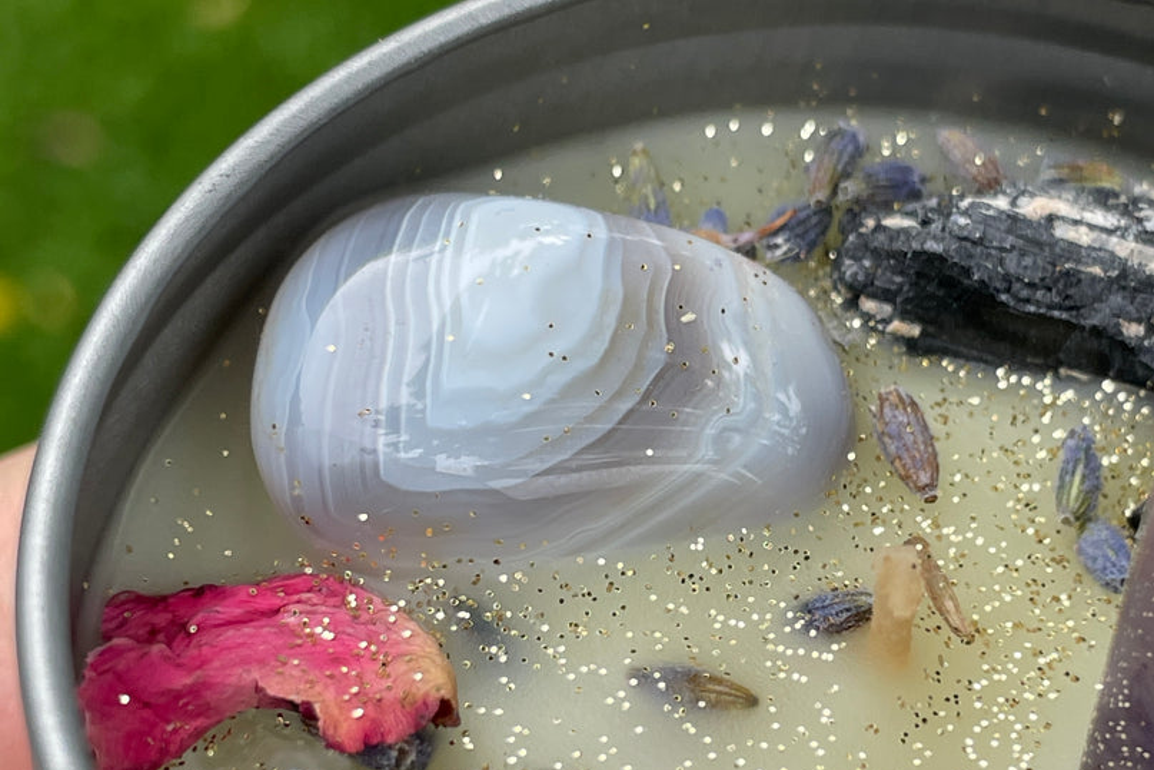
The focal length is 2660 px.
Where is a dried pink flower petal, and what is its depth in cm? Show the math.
Pixel: (259, 666)
Endpoints: (80, 680), (445, 656)
Size in the image = sqrt((445 - 80)**2 + (680 - 656)**2) = 366 px
True size ~ 1.6 cm
Depth = focal length * true size / size in the image = 2660 * 1.6 / 366 = 11.6 cm
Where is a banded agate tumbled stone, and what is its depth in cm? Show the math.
Pixel: (535, 384)
Endpoints: (258, 379), (844, 390)
Size in the image = sqrt((844 - 258)**2 + (390 - 379)**2) = 586 px
True size ~ 2.7 cm
Depth = focal length * true size / size in the image = 2660 * 2.7 / 586 = 12.3 cm
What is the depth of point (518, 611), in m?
0.119
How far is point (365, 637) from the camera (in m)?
0.117
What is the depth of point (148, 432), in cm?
12.3
